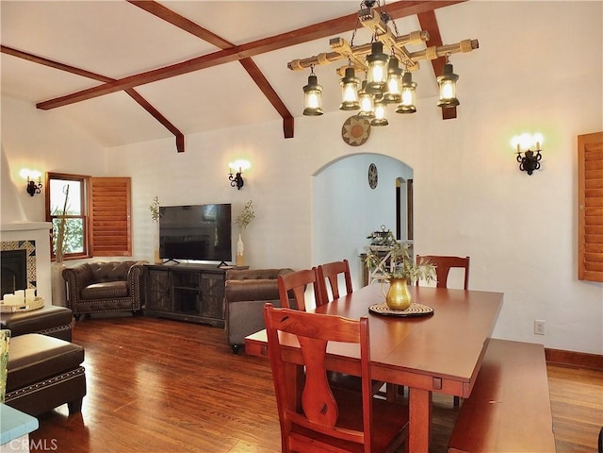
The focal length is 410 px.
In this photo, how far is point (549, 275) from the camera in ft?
13.1

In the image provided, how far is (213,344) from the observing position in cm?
470

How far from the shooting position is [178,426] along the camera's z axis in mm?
2855

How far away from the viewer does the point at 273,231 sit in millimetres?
5738

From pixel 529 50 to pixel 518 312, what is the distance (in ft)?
8.18

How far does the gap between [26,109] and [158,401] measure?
506cm

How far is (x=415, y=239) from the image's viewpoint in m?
4.71

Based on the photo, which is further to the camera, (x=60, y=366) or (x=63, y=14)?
(x=63, y=14)

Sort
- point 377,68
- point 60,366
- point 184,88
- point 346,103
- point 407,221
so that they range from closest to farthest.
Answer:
point 377,68 → point 346,103 → point 60,366 → point 184,88 → point 407,221

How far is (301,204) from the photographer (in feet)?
18.1

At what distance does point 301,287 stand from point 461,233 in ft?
7.88

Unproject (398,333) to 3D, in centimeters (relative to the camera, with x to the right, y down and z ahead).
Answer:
(50, 55, 211)

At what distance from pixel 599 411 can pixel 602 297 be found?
46.3 inches

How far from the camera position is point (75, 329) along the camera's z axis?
5391 mm

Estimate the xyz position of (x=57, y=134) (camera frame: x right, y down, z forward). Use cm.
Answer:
(-379, -143, 641)

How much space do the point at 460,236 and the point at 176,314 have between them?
3921 millimetres

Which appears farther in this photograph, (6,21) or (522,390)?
(6,21)

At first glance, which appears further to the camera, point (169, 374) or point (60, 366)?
point (169, 374)

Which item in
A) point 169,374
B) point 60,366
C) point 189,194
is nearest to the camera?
point 60,366

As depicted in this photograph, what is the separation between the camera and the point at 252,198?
19.3 ft

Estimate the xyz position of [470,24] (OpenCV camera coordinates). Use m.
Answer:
(1.47, -1.76, 3.59)

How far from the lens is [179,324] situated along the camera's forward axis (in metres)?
5.68

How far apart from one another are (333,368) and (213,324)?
3.96 meters
